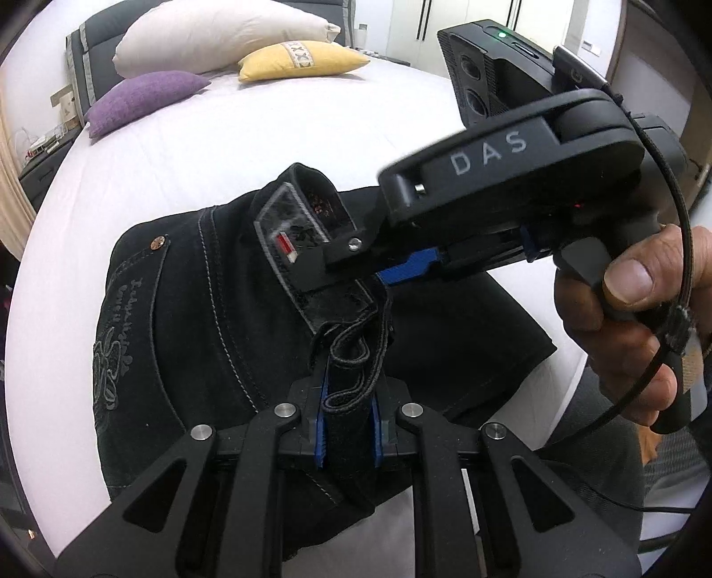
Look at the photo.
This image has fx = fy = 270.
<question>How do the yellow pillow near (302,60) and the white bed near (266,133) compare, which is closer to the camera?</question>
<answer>The white bed.</answer>
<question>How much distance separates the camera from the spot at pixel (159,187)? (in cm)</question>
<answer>32.2 centimetres.</answer>
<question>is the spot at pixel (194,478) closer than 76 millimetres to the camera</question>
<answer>Yep.</answer>
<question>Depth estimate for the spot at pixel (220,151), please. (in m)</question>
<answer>0.392 metres.</answer>
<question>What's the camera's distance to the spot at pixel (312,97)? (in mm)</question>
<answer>612 millimetres.</answer>
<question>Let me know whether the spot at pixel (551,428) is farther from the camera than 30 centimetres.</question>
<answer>Nope.</answer>
